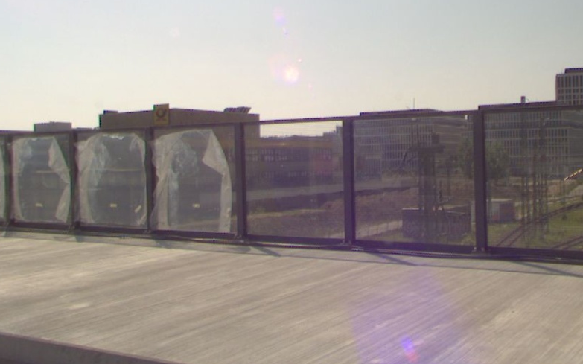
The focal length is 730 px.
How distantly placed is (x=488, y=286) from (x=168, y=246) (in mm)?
5518

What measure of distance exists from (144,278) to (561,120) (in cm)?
531

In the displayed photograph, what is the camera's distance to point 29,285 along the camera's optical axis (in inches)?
331

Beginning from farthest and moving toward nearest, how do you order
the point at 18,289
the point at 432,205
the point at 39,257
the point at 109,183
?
the point at 432,205
the point at 109,183
the point at 39,257
the point at 18,289

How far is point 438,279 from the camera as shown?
783cm

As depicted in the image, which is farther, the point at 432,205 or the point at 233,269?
the point at 432,205

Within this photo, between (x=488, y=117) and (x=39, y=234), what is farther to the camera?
(x=39, y=234)

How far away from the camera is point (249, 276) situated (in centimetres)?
841

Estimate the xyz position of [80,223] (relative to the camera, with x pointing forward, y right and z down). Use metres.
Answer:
(14.03, -3.94, 0.75)

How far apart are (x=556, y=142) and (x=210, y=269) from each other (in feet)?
14.7

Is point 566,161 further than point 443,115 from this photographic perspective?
No

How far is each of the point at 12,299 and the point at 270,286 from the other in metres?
2.63

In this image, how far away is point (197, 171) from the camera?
1232 cm

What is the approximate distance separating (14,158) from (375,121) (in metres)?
8.36

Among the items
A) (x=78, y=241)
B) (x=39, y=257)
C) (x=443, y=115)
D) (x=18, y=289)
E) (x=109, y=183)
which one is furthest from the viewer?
(x=109, y=183)

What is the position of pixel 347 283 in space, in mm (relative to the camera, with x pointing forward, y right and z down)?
(7757, 600, 1036)

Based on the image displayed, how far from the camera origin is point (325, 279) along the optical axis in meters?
8.05

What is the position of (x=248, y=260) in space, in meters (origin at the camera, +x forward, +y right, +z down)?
(9.60, -0.55, 0.98)

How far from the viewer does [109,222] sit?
1351 cm

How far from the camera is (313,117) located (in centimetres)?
1085

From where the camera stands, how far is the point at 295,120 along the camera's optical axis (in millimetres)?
11036

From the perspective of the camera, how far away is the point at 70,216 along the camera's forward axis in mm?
14082

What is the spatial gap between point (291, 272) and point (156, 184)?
493 cm
